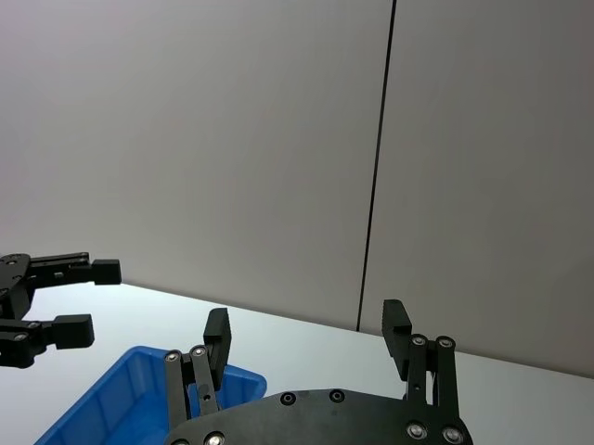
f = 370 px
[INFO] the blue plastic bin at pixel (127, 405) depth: 43.3 centimeters.
